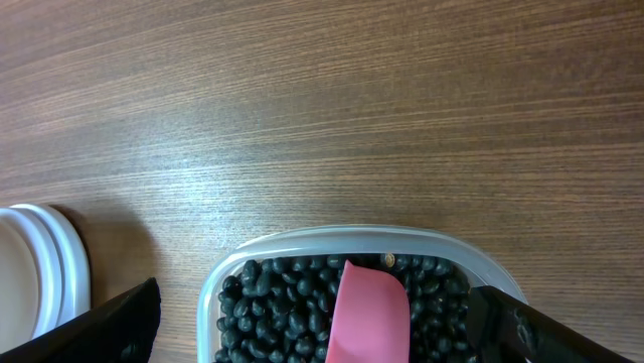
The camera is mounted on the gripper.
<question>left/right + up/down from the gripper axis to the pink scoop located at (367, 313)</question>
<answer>0.023 m right; 0.048 m down</answer>
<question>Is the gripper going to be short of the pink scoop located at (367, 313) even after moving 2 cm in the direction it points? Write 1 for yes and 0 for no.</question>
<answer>1</answer>
